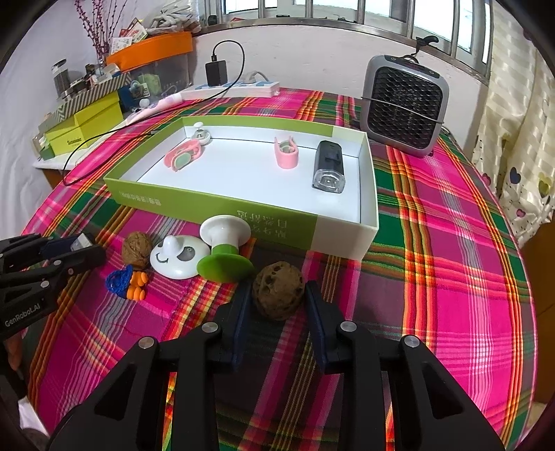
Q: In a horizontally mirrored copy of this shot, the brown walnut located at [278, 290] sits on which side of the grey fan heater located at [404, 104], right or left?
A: right
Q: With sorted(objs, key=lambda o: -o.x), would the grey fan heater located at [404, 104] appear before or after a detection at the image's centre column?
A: before
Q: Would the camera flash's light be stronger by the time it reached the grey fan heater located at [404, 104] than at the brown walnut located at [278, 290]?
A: no
